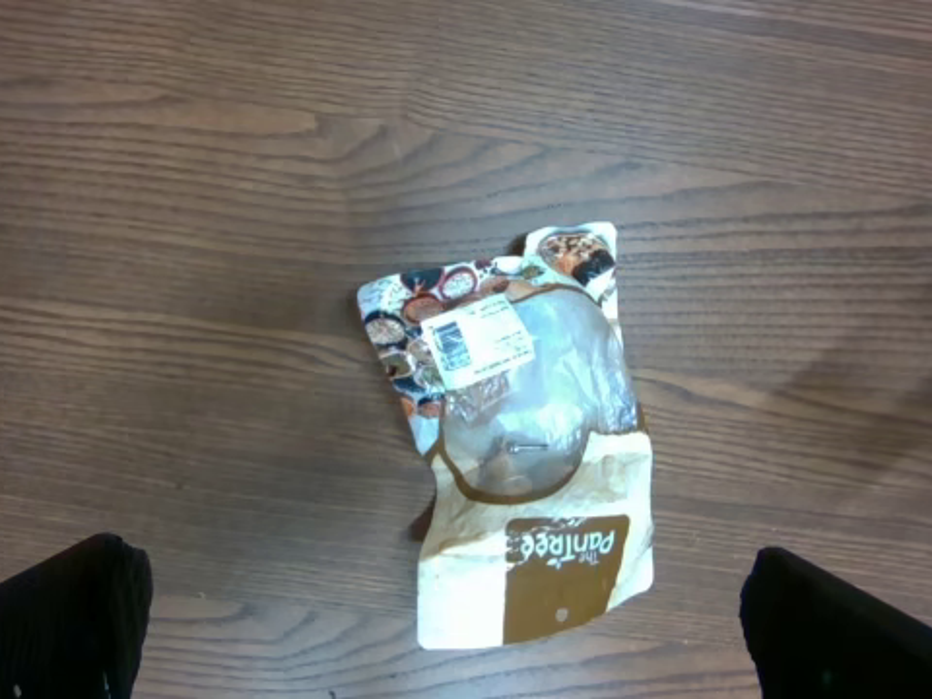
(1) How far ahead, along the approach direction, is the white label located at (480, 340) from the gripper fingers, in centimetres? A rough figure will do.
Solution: 22
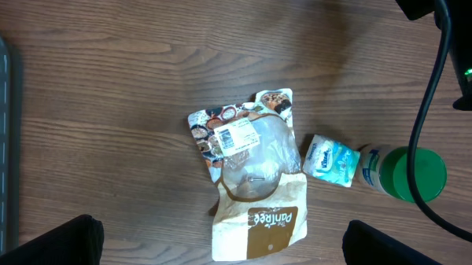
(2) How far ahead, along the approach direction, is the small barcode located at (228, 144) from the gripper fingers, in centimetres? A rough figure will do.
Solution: 21
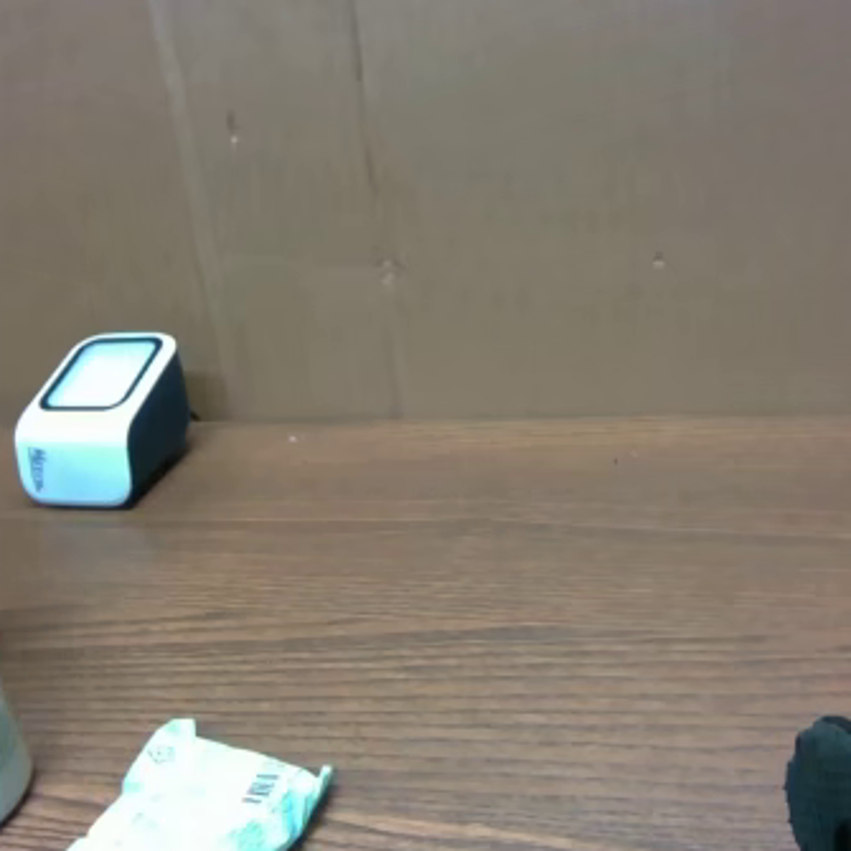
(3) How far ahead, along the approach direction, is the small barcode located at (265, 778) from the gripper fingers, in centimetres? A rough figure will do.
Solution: 16
